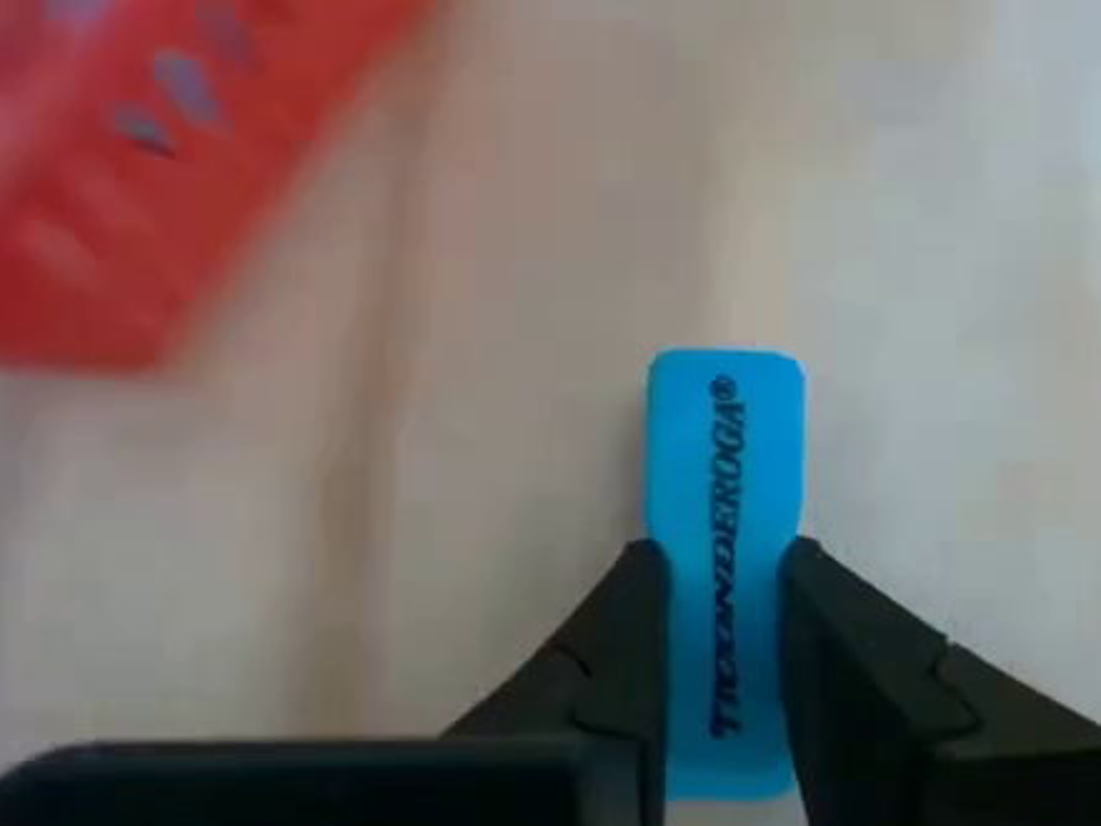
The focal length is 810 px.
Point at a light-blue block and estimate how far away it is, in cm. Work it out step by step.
Position in the image: (724, 456)
Opposite edges: (724, 351), (724, 799)
Apparent size = 799 − 351 = 448 px
Actual size ≈ 5.3 cm
Distance = focal length × actual size ÷ apparent size = 810 × 5.3 ÷ 448 = 9.6 cm
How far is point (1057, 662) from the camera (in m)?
0.116
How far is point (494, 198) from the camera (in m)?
0.123
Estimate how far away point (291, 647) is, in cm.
10.8
